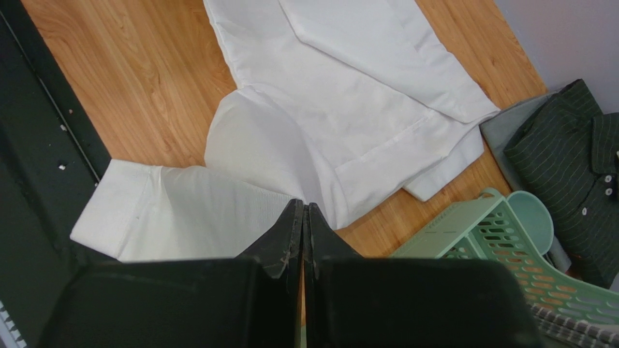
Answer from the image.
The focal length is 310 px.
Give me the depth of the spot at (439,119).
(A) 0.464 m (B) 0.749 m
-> (A)
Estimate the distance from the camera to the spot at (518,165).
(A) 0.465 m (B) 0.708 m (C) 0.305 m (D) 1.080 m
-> (A)
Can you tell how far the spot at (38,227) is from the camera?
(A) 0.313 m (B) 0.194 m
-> (A)
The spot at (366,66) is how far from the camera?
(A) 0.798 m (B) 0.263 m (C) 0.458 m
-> (C)
